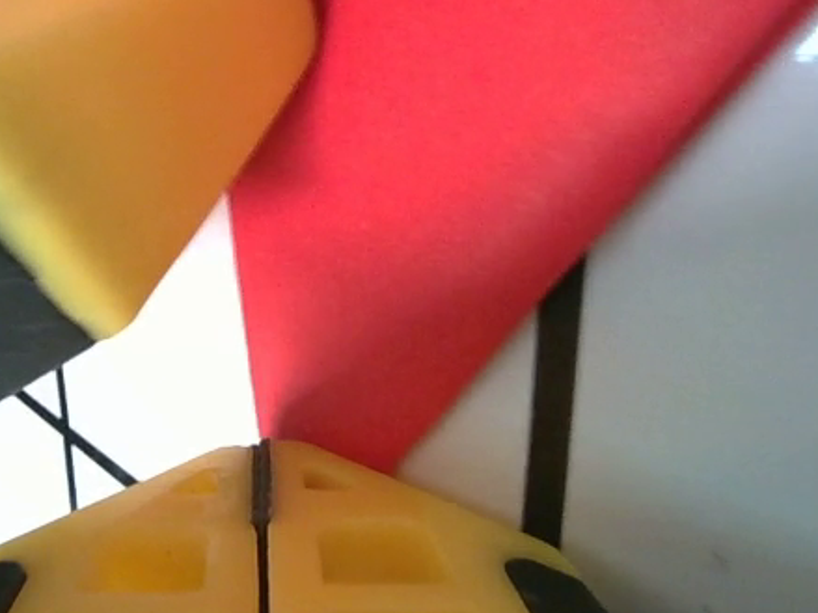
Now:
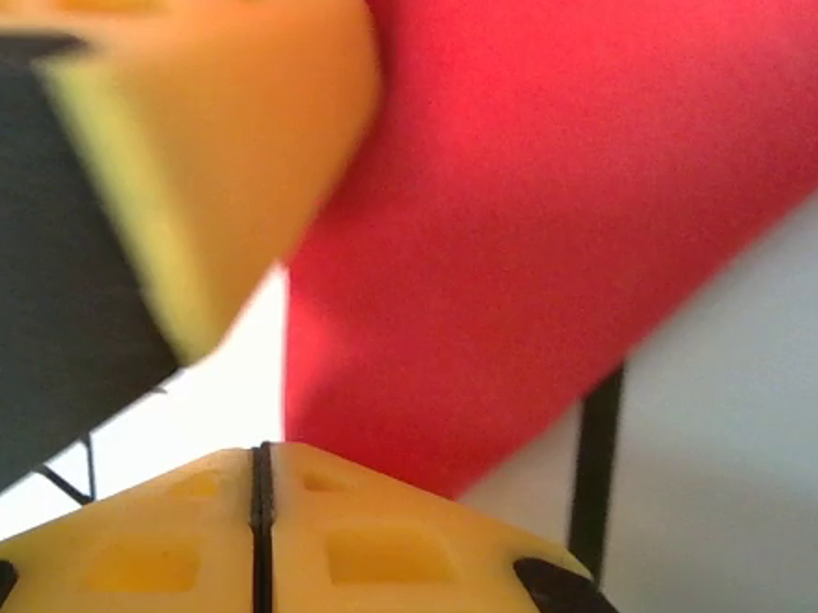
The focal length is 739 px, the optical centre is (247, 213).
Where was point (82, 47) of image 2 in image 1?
moved
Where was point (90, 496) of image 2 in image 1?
[64, 422]
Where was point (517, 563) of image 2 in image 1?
on the gripper
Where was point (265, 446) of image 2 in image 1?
on the gripper
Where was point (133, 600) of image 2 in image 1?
on the gripper
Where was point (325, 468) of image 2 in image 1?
on the gripper
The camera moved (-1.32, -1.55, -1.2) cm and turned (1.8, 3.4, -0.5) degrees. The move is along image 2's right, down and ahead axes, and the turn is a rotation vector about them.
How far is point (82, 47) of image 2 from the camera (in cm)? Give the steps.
In image 1: it moved, so can't triangulate
Depth ≈ 5.7 cm
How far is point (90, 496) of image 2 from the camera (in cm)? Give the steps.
In image 1: (64, 422)
Lens distortion: small
Corrected for the turn = (64, 422) rotated by (-1.8, -3.4, 0.5) degrees = (13, 449)
Disparity in x = 13 − 90 = -77 px
Pixels from centre = 13 − 247 = -234 px
Depth = (focal length × move right − pixels from centre × move ahead) ÷ disparity = (739 × (-1.32) − (-234) × (-1.2)) ÷ (-77) = (-975.48 − 280.8) ÷ (-77) = -1256.28 ÷ (-77) = 16.3 cm
